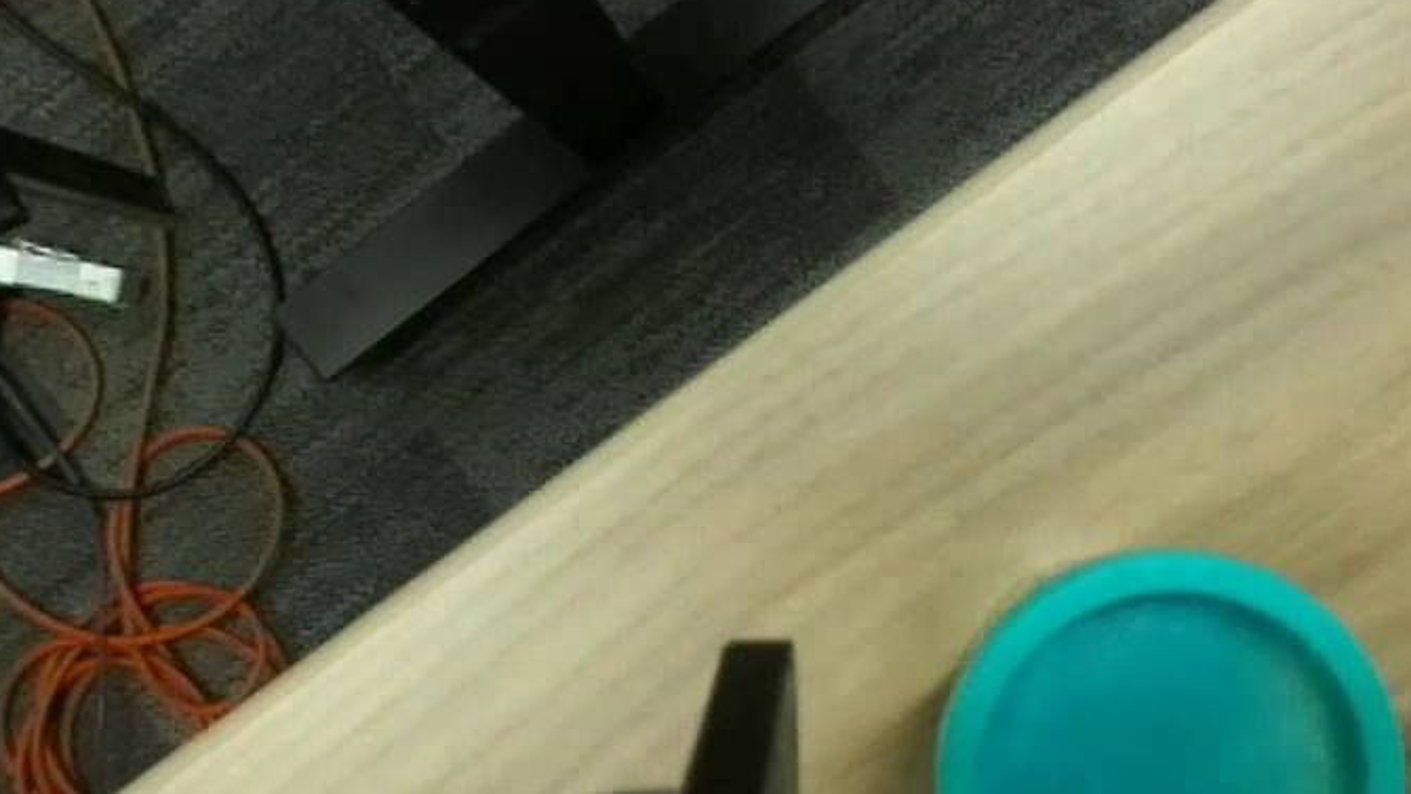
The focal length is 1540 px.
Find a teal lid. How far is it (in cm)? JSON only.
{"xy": [1174, 742], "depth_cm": 17.3}
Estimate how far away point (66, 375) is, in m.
1.292
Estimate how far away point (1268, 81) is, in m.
0.219
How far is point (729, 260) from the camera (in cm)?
130.7
